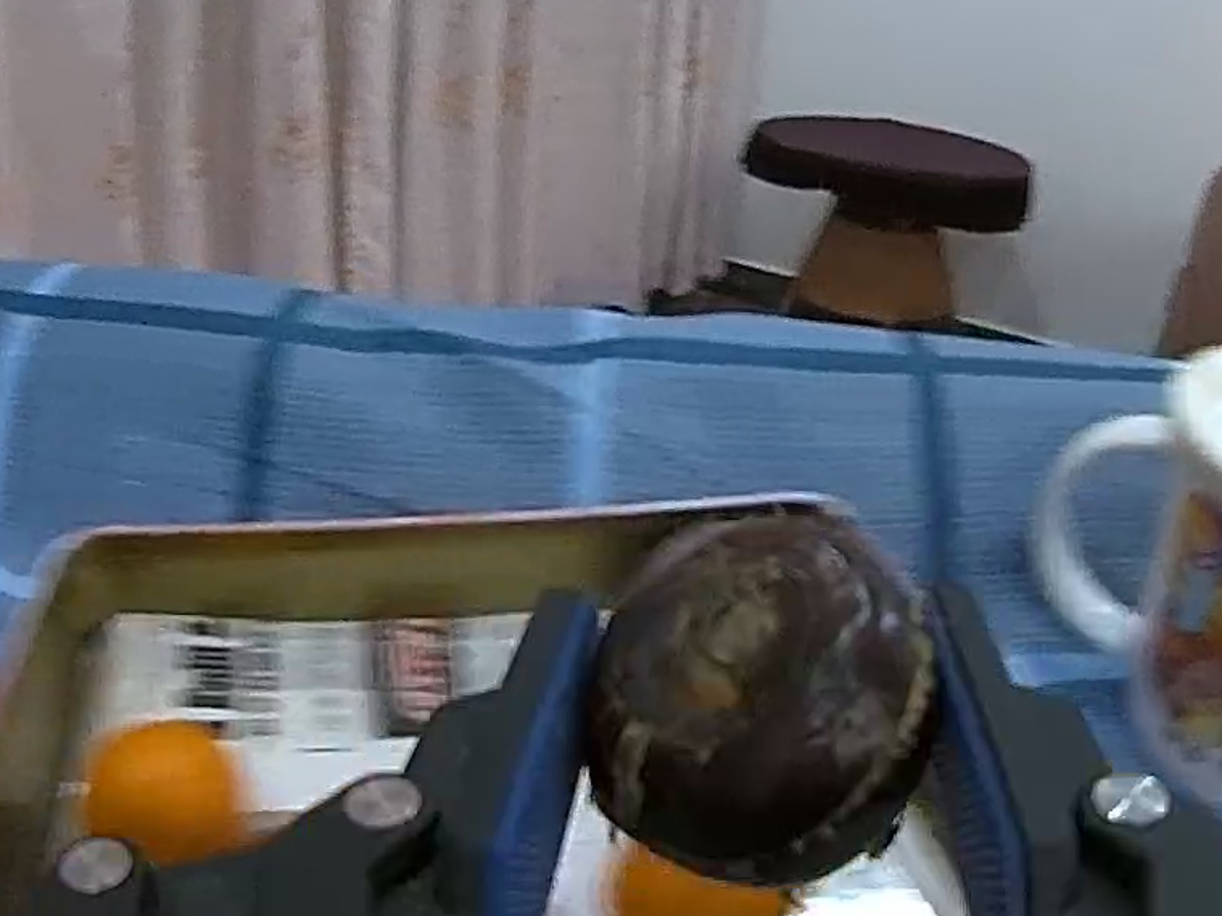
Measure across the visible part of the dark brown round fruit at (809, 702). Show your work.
Actual size ≈ 3.7 cm
Edge pixels: (595, 664), (933, 725)
Size in the image = √((933 - 595)² + (725 - 664)²) = 343 px
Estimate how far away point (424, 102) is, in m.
1.545
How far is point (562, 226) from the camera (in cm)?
205.1
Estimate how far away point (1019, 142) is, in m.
2.346
